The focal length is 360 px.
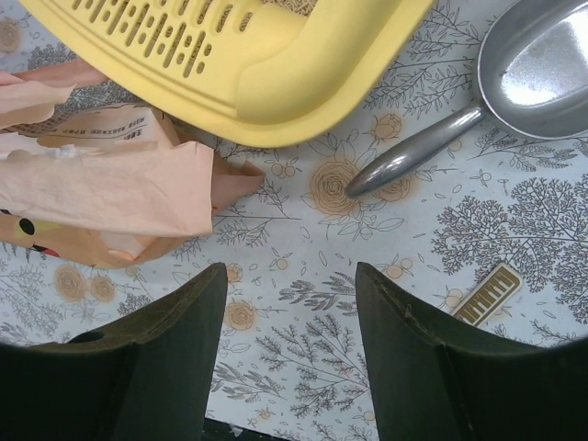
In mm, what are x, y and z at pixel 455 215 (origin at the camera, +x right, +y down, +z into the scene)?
(114, -6, 255)

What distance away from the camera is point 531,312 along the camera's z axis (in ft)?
0.832

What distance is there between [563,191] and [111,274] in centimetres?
37.9

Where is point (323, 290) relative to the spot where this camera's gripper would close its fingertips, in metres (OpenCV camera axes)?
(0.025, 0.035, 0.144)

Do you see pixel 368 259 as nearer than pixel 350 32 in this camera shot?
No

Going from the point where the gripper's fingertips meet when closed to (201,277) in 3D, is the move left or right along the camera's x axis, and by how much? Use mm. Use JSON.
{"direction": "left", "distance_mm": 30}

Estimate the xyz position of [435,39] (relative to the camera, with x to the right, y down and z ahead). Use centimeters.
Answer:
(9.4, -12.4, 23.8)

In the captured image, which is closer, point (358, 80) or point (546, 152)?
point (358, 80)

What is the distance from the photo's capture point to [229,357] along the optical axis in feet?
1.082

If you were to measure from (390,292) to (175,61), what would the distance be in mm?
165

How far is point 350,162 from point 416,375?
0.209m

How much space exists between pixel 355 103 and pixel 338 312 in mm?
174

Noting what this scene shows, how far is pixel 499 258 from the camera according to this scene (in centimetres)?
25.3

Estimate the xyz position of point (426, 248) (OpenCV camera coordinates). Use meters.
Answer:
(0.097, 0.018, 0.265)

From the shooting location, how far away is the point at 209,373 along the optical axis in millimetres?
120

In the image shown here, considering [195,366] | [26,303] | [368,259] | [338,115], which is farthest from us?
[26,303]

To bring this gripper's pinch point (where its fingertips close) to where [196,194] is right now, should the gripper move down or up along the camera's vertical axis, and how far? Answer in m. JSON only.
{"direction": "up", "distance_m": 0.033}

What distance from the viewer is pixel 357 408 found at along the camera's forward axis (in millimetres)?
304

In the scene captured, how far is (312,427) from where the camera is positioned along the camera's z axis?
32.0cm

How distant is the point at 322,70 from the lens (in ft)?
0.546

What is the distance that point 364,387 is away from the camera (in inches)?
11.77

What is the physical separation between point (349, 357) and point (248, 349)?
9.0 centimetres

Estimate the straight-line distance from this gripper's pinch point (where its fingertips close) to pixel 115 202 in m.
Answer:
0.089

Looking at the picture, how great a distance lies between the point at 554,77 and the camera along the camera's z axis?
8.83 inches

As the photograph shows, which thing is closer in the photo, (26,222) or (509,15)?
(509,15)

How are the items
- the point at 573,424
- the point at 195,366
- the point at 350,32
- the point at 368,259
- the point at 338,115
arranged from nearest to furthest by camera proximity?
1. the point at 573,424
2. the point at 195,366
3. the point at 350,32
4. the point at 338,115
5. the point at 368,259

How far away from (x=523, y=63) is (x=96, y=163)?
0.256 meters
